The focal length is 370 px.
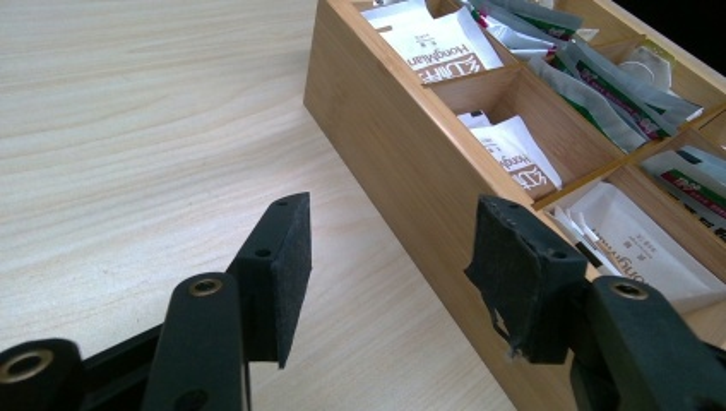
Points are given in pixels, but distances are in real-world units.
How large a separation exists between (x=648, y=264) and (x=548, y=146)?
7.2cm

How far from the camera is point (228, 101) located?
23.3cm

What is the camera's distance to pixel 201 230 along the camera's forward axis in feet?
0.59

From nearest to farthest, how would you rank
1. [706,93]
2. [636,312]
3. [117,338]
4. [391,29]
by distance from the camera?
1. [636,312]
2. [117,338]
3. [391,29]
4. [706,93]

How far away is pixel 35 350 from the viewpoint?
0.05 m

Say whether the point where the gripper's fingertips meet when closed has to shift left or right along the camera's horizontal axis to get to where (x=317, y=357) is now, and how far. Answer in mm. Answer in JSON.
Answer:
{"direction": "left", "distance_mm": 29}

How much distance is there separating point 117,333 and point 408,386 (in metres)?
0.12

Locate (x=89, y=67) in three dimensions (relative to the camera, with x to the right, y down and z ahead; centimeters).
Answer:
(-16.5, -8.4, 22.3)

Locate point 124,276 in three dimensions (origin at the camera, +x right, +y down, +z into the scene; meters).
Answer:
(-0.104, 0.031, 0.160)

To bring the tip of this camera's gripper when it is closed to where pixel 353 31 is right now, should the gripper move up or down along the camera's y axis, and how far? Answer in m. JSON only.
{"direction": "up", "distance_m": 0.091}

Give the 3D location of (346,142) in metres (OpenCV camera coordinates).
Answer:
(-0.010, -0.036, 0.216)

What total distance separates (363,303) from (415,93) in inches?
3.91

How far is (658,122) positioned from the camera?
7.18 inches

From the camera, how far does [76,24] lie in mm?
242

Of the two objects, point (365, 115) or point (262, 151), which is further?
point (262, 151)

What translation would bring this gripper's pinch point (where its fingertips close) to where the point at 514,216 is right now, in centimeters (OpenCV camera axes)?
(2.7, -0.5, -2.3)

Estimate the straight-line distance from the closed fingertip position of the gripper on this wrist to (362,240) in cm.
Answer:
8.6

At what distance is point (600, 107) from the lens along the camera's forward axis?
18.0 centimetres

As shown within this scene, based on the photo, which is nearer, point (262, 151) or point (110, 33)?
point (262, 151)

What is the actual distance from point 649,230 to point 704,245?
0.02 m

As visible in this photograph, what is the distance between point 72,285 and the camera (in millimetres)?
153

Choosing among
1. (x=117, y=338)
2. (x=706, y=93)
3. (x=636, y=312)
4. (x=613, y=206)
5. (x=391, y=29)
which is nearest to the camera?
(x=636, y=312)

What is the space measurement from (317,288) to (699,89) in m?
0.28

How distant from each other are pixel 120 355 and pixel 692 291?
0.669 feet

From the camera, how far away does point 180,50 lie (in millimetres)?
250

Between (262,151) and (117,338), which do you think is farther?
(262,151)

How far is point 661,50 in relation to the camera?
254 mm
